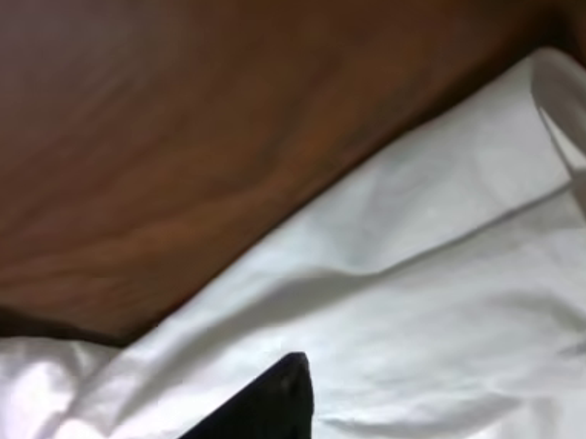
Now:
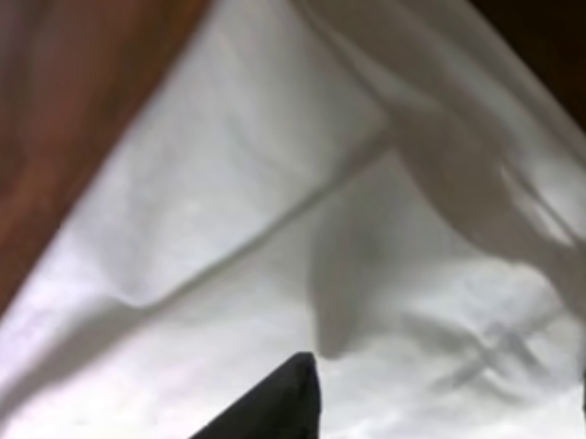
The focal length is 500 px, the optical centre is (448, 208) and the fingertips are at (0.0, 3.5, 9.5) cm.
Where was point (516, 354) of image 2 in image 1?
out of view
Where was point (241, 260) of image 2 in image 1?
[452, 248]
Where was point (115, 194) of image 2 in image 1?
[355, 198]
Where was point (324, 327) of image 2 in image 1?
[494, 301]
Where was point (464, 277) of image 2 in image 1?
out of view
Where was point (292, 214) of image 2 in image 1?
[492, 223]
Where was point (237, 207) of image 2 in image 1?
[457, 215]
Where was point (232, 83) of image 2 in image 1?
[481, 141]
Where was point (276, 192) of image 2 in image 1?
[485, 209]
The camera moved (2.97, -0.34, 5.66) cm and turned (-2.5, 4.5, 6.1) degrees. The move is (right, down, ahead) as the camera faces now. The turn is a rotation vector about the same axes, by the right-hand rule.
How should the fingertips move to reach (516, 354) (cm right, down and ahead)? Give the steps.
Same point in image 1: out of view, so can't triangulate
Estimated depth ≈ 10.7 cm
Right of the camera = (x - centre x) * depth / focal length = (516 - 448) * 10.7 / 500 = 1.5 cm
Down from the camera = (y - centre y) * depth / focal length = (354 - 208) * 10.7 / 500 = 3.1 cm
Offset = (right, down, depth) - fingertips = (1.5, 3.1, 10.7) - (0.0, 3.5, 9.5) = (1.5, -0.4, 1.2) cm
Between the fingers? maybe
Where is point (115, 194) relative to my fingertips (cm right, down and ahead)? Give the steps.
Same point in image 1: (355, 198)
Lens distortion: small
Without the rotation = (355, 198) rotated by (2.5, -4.5, -6.1) degrees = (312, 188)
Disparity in x = 312 - 115 = 197 px
Pixels from centre = 312 - 448 = -136 px
Depth = (focal length * move right - pixels from centre * move ahead) / disparity = (500 * 2.97 - (-136) * 5.66) / 197 = (1485 - (-769.76)) / 197 = 2254.76 / 197 = 11.4 cm
Right of the camera = (x - centre x) * depth / focal length = (115 - 448) * 11.4 / 500 = -7.6 cm
Down from the camera = (y - centre y) * depth / focal length = (194 - 208) * 11.4 / 500 = -0.3 cm
Offset = (right, down, depth) - fingertips = (-7.6, -0.3, 11.4) - (0.0, 3.5, 9.5) = (-7.6, -3.8, 1.9) cm
Between the fingers? no
